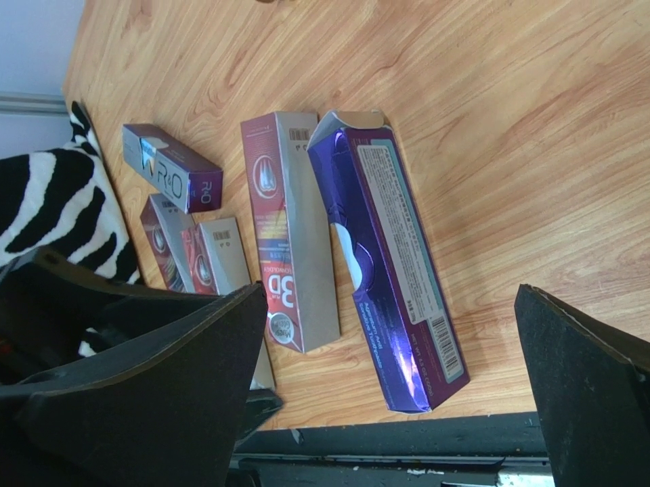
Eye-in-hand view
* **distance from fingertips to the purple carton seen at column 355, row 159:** 6 inches
